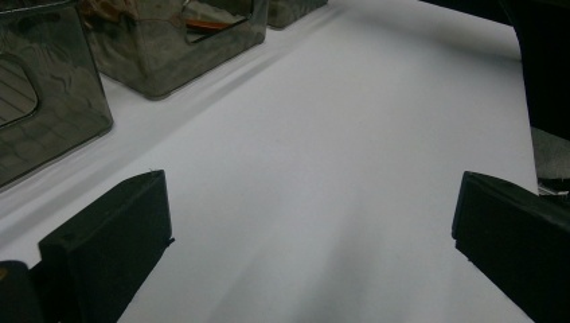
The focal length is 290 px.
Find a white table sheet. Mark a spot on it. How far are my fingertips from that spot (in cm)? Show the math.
Where the fingertips would meet: pixel (310, 181), depth ≈ 11.4 cm
White table sheet: pixel (336, 135), depth ≈ 21.7 cm
Forward = object depth − fingertip depth = 21.7 − 11.4 = 10.3 cm
Right of the fingertips ≈ 2.9 cm
Down from the fingertips ≈ -2.7 cm
Total distance = √(forward² + right² + down²) = √(10.3² + 2.9² + (-2.7)²) = 11.0 cm
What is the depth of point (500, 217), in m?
0.072
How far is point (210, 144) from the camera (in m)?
0.192
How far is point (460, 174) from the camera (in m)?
0.206
